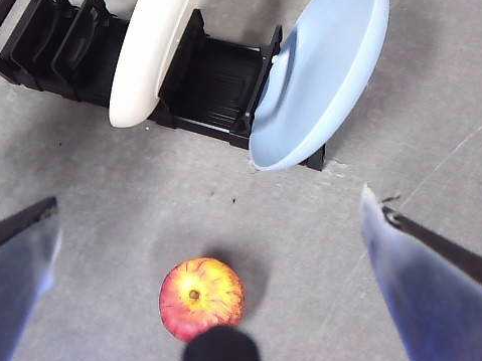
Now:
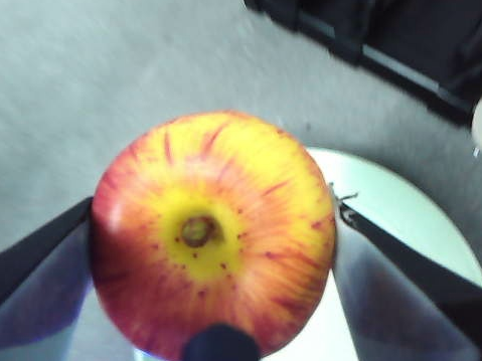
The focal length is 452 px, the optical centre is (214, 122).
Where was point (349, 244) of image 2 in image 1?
moved
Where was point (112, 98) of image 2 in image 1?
out of view
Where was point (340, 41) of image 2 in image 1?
[62, 90]
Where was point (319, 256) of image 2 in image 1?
moved
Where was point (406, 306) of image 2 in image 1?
on the gripper
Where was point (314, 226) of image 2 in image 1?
moved
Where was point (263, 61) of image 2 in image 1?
[27, 114]
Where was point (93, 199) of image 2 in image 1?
on the gripper
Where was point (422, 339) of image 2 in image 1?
on the gripper
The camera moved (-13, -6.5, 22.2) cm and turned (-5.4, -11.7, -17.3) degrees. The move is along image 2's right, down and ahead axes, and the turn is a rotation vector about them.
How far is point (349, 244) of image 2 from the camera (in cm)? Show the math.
In image 1: it moved, so can't triangulate
Estimated depth ≈ 11.2 cm
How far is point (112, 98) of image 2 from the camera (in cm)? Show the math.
In image 1: out of view, so can't triangulate
Estimated depth ≈ 38.1 cm
